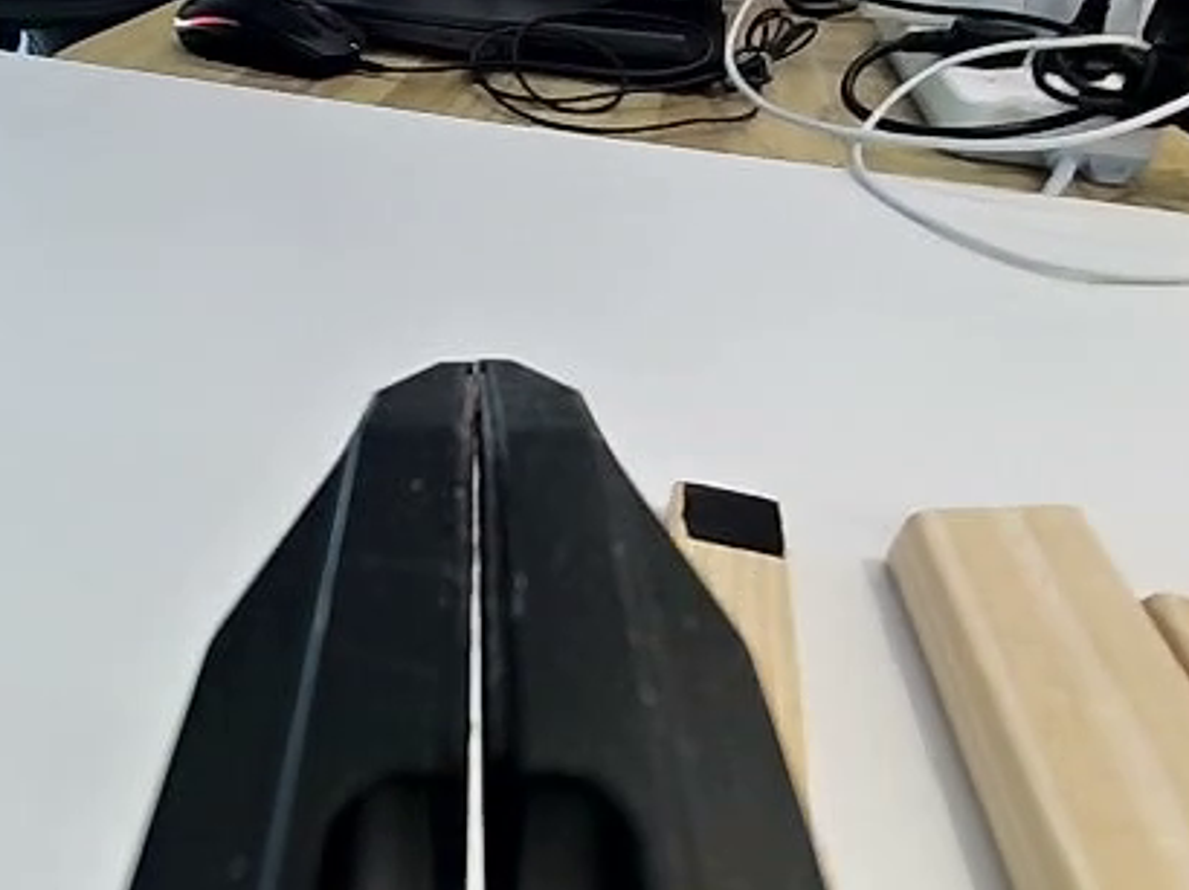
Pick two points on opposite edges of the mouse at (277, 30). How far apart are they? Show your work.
Physical span ≈ 11.2 cm
Edges: (181, 11), (363, 47)
Span in pixels = √((363 − 181)² + (47 − 11)²) = 186 px
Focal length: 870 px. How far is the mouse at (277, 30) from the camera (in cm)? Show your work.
Depth = focal length × physical span ÷ span in pixels = 870 × 11.2 ÷ 186 = 52.4 cm
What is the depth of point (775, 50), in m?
0.546
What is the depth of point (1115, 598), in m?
0.172
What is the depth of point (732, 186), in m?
0.386
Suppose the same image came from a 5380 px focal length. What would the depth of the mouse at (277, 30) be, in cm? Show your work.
Depth = focal length × physical span ÷ span in pixels = 5380 × 11.2 ÷ 186 = 324.0 cm
